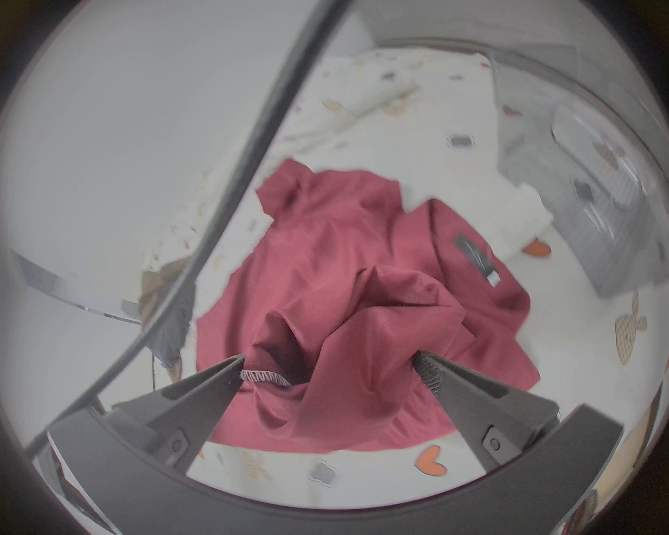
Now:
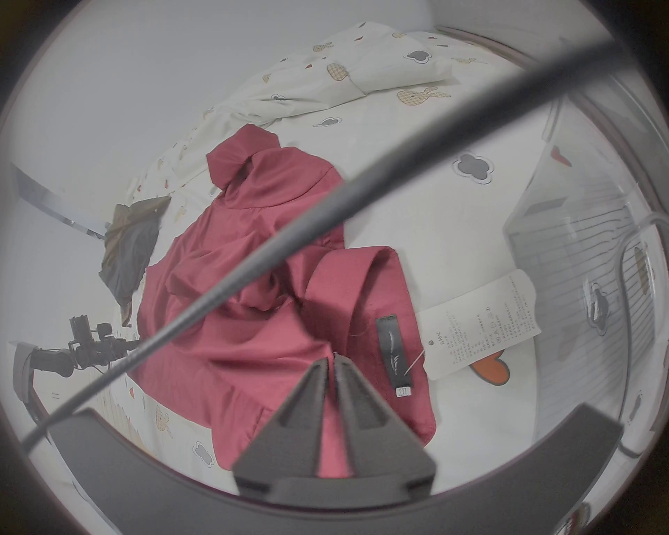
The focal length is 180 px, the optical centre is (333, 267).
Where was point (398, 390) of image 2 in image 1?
[489, 278]
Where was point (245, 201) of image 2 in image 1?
[302, 217]
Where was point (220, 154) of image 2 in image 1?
[271, 185]
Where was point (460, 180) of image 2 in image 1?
[457, 151]
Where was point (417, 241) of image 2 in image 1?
[451, 194]
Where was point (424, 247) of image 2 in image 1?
[456, 196]
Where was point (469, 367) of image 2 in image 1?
[523, 251]
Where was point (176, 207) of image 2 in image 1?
[212, 256]
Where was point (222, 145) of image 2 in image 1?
[268, 178]
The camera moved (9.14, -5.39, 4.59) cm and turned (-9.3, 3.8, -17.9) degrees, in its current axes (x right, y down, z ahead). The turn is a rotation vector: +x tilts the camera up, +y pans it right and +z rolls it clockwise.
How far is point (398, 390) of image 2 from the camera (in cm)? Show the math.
Match in image 1: (489, 278)
Lens distortion: too large to triangulate
Depth ≈ 10.7 cm
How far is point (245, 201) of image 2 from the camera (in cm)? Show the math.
Match in image 1: (302, 217)
Lens distortion: too large to triangulate
Depth ≈ 23.2 cm
